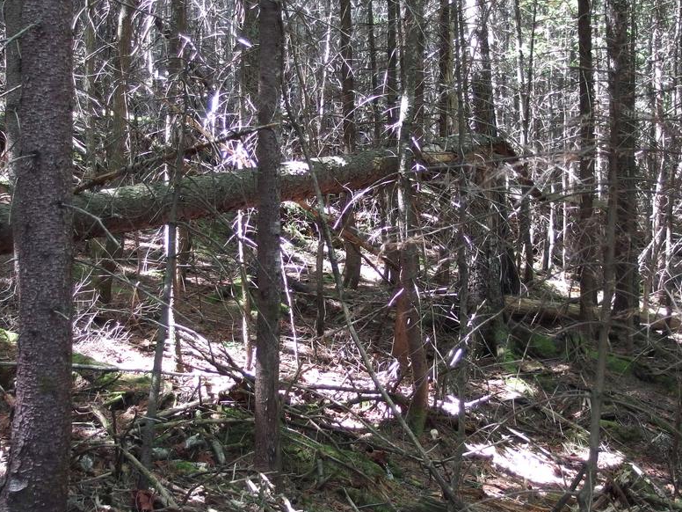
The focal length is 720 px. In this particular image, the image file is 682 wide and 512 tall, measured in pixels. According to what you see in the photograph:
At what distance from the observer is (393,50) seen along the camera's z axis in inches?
348

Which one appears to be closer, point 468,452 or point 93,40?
point 468,452

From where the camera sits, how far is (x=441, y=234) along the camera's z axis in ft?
30.3

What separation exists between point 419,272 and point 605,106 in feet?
11.6

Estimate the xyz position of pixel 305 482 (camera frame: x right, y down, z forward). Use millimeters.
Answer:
(-332, 2111, 6768)

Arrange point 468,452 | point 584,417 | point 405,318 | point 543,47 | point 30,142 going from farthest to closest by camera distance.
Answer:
1. point 543,47
2. point 584,417
3. point 405,318
4. point 468,452
5. point 30,142

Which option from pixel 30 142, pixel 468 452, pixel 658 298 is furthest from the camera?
pixel 658 298

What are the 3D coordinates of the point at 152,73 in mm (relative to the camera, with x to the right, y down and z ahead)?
(-2635, -2550, 9979)

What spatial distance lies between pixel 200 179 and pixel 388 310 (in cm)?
471

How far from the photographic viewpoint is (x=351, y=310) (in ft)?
39.1

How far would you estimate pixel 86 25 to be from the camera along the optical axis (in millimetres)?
9400

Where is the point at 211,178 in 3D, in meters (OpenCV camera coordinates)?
(-1.34, -0.80, 7.39)

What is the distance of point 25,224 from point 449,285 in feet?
22.7

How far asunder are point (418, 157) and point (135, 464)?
4.55m

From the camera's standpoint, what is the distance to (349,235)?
914cm

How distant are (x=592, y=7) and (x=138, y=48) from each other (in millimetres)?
4349

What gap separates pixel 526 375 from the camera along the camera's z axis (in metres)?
10.9

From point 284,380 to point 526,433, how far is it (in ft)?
11.6

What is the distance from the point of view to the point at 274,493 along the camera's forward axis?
6094 mm

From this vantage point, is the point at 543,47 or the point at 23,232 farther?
the point at 543,47

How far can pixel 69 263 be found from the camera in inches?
163

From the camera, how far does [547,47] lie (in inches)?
839
